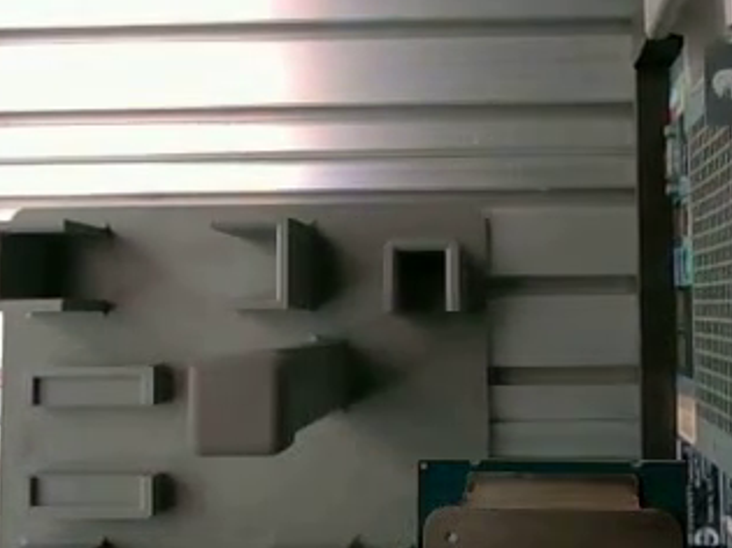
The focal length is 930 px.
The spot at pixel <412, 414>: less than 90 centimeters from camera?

yep

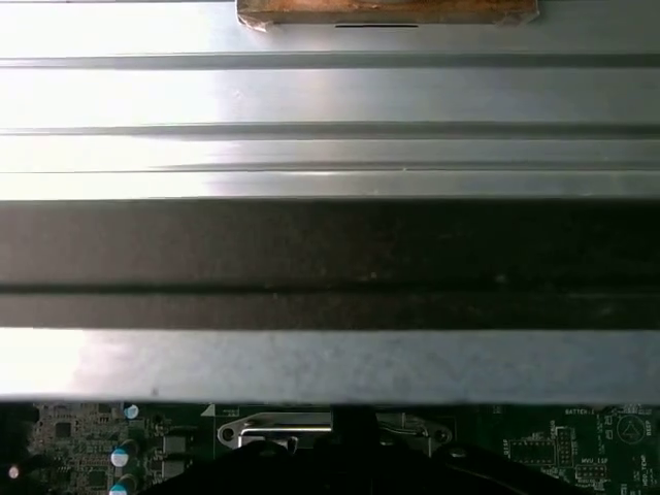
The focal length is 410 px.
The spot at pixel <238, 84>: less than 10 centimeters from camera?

nope

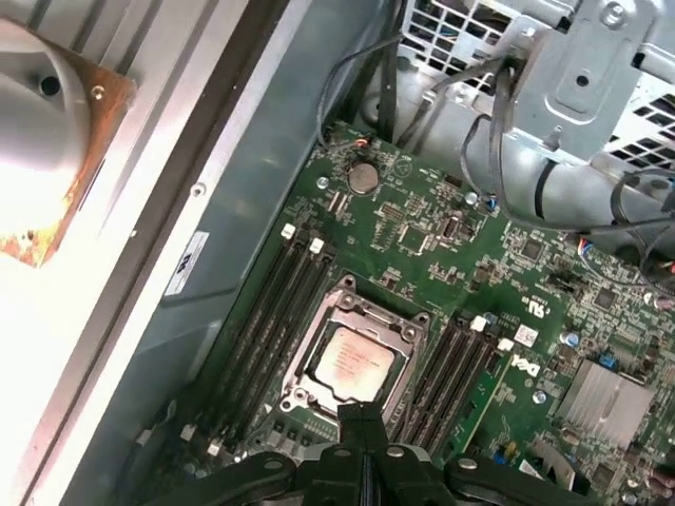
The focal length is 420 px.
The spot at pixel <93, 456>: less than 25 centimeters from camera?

yep

